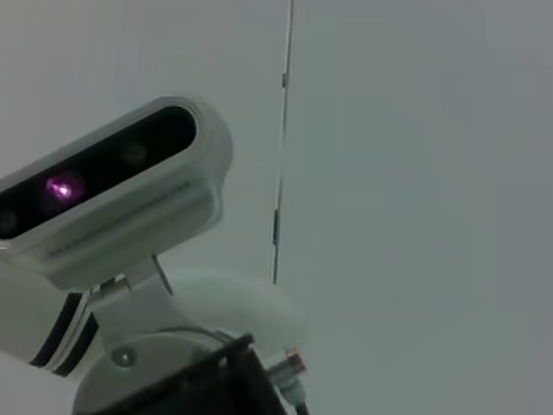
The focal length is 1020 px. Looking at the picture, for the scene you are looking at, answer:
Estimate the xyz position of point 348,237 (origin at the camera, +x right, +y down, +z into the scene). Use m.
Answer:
(0.055, 0.023, 0.779)

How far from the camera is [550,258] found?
0.799m

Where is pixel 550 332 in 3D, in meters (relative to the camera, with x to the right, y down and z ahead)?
(0.216, 0.099, 0.803)

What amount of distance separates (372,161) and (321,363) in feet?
0.522

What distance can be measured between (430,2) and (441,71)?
0.166 feet

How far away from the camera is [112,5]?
74.8cm

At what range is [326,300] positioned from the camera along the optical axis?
78.0 cm

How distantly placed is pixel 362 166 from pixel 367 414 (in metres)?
0.192

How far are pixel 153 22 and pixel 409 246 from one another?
25.1cm

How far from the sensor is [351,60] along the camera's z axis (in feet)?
2.493

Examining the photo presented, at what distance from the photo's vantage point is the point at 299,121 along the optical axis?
2.516 ft

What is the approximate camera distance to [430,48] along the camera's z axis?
767 millimetres

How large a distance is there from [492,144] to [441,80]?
65mm

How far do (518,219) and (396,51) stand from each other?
0.161 metres

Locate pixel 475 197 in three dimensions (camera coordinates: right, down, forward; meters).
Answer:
(0.153, -0.008, 0.788)

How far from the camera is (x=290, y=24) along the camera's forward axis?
753 mm

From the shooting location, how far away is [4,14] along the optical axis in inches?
29.37

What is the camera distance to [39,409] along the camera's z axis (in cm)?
76.4
